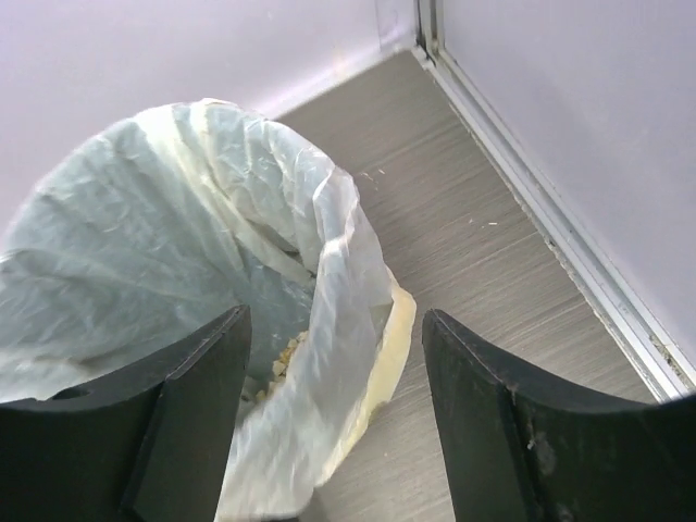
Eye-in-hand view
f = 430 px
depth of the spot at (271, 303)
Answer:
0.52 metres
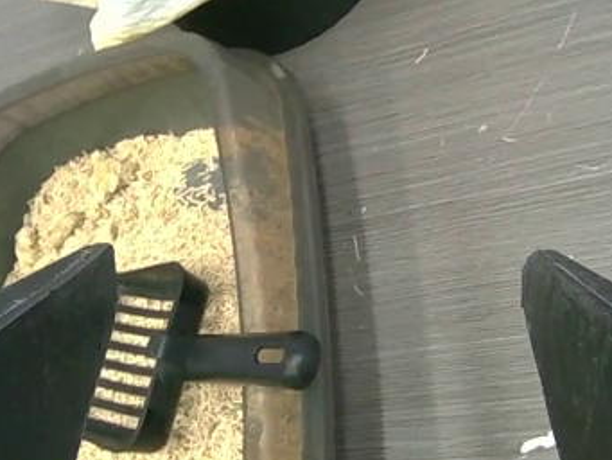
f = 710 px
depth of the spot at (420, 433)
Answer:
0.37 metres
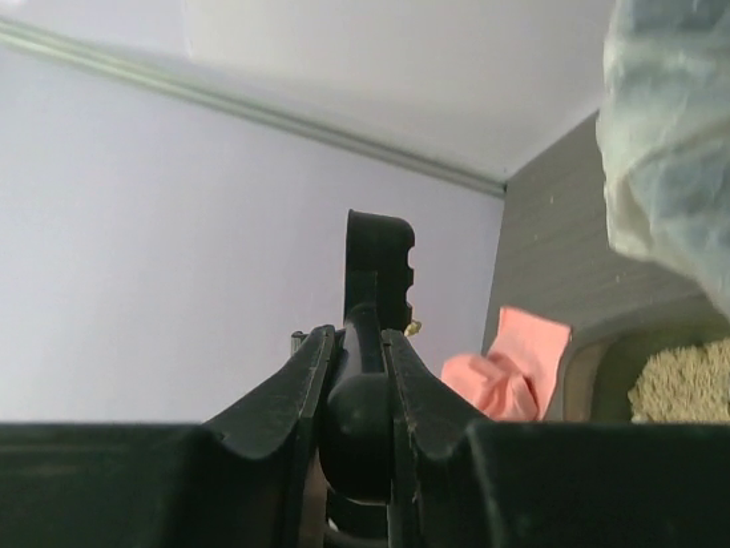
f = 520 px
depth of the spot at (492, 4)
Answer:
0.61 metres
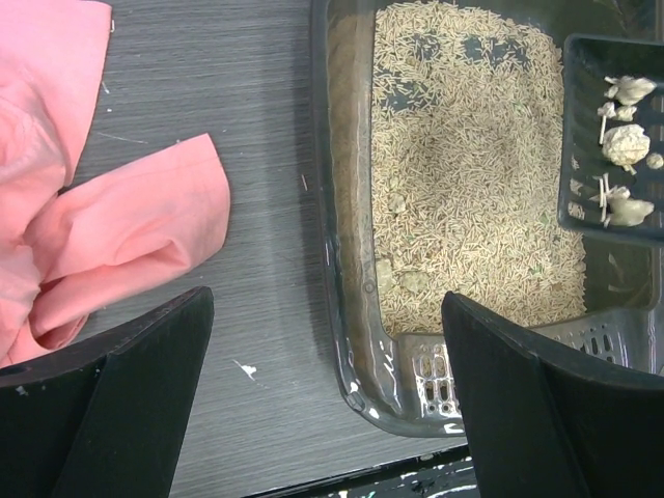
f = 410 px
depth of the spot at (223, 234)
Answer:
0.31 metres
